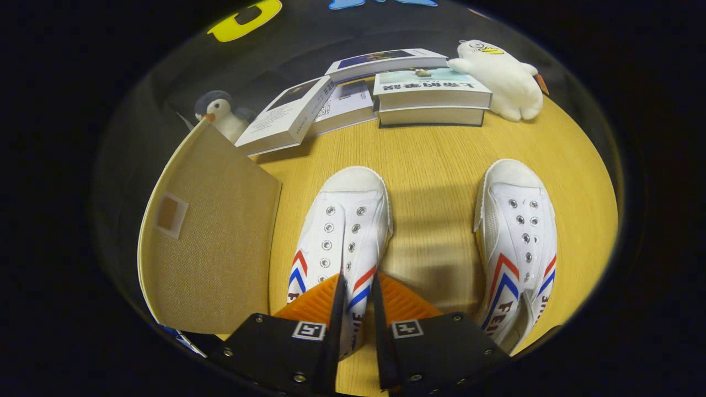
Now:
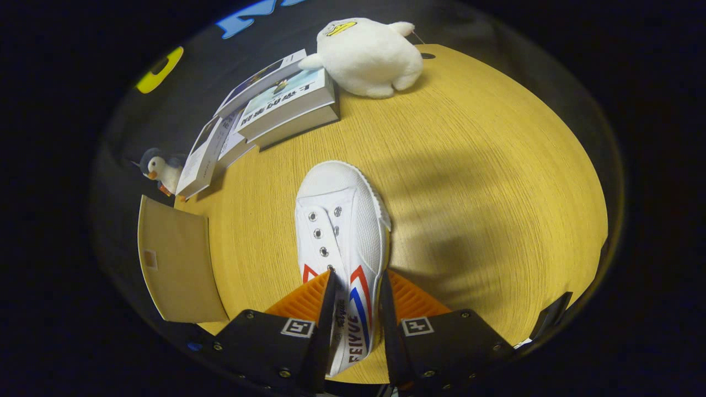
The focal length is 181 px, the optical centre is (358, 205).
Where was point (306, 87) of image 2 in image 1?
[469, 85]
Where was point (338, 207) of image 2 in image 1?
[533, 202]
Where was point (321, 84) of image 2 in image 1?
[485, 88]
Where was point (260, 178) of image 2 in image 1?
[385, 154]
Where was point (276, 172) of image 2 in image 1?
[413, 153]
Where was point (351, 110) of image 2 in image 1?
[488, 121]
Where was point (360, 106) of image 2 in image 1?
[495, 120]
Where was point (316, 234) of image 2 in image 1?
[517, 223]
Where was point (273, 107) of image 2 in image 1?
[432, 88]
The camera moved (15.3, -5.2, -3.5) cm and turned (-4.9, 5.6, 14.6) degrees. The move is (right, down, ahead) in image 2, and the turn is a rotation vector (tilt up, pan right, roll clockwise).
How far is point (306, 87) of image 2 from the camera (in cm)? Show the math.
Match in image 1: (469, 85)
Lens distortion: too large to triangulate
Estimated depth ≈ 19.0 cm
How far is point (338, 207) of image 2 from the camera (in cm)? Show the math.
Match in image 1: (533, 202)
Lens distortion: too large to triangulate
Estimated depth ≈ 14.8 cm
